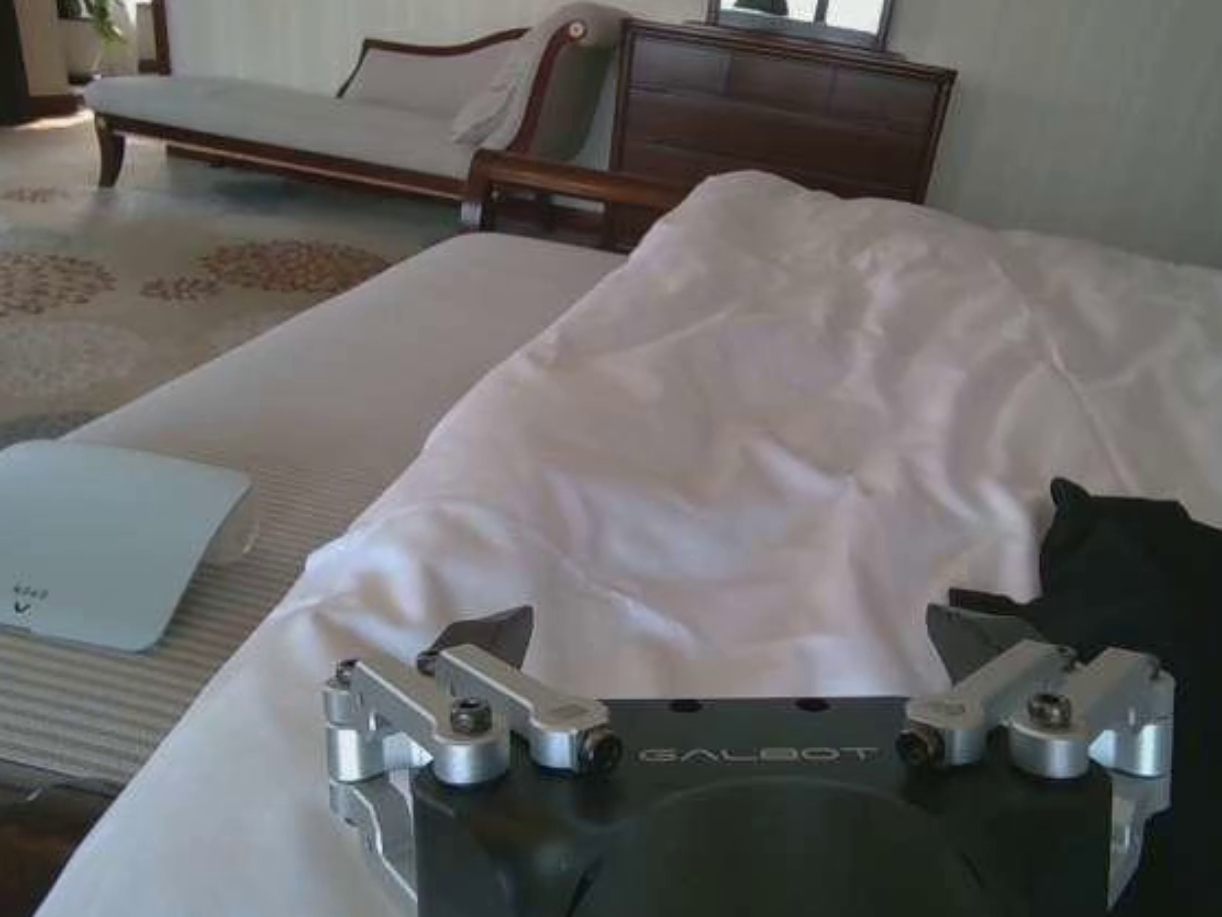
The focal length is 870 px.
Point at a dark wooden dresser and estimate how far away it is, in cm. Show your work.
Location: (845, 122)
Opposite edges: (617, 93), (937, 139)
Apparent size = sqrt((937 - 617)**2 + (139 - 93)**2) = 323 px
Actual size ~ 112.2 cm
Distance from the camera = focal length * actual size / apparent size = 870 * 112.2 / 323 = 302.2 cm
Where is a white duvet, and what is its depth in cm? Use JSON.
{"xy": [801, 425], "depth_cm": 66.3}
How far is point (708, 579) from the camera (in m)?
0.47
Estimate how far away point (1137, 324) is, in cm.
107.2
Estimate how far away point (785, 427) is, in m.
0.65
